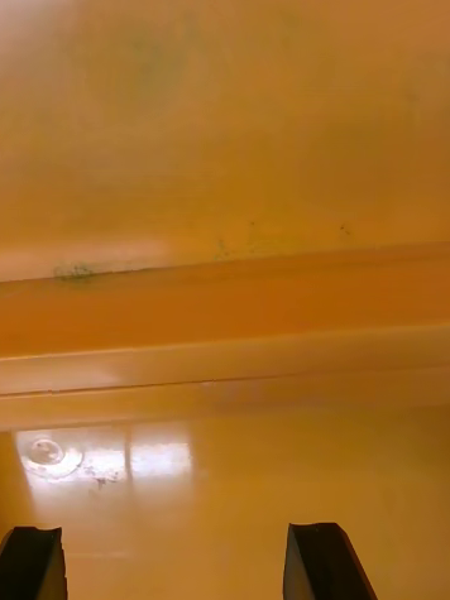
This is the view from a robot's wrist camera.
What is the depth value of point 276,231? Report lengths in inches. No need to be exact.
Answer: About 8in
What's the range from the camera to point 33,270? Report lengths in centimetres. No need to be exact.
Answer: About 22cm
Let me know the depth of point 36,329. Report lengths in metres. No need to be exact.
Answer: About 0.18m
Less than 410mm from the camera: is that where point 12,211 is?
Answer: Yes
